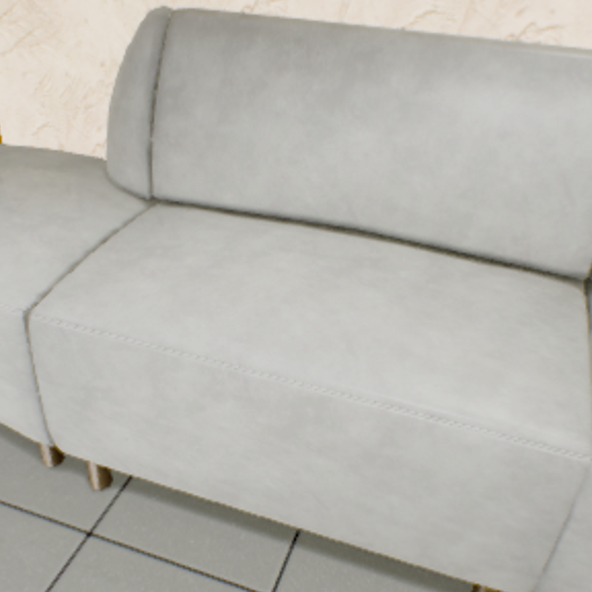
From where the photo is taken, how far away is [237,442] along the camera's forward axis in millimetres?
1419

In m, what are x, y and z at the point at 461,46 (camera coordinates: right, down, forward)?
(0.39, -0.60, 1.64)

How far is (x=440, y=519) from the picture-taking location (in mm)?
1347

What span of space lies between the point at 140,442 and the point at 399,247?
82cm

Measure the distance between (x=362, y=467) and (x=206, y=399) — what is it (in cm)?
36

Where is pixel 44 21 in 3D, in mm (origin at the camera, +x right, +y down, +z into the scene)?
(-804, -865, 2103)

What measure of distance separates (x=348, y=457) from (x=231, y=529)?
1.75ft

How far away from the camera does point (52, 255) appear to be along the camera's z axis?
162 centimetres

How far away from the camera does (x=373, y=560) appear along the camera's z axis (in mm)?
1647

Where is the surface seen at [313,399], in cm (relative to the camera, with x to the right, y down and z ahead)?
(3, 21, 131)

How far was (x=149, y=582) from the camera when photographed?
1541 mm

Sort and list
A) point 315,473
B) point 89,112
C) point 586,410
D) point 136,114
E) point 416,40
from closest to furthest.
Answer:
point 586,410 < point 315,473 < point 416,40 < point 136,114 < point 89,112

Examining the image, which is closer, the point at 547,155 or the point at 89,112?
the point at 547,155

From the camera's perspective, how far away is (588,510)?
4.02 feet

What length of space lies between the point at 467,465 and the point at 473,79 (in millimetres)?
920

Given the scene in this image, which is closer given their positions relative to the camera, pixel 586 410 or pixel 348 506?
pixel 586 410

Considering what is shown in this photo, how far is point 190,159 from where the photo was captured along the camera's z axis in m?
1.83

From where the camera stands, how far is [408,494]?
4.40ft

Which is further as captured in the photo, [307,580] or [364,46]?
[364,46]

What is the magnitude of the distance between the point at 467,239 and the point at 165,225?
794 millimetres

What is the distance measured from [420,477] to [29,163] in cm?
154

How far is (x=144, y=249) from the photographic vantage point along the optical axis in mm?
1658

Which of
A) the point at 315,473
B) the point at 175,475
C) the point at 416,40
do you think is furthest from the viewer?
the point at 416,40
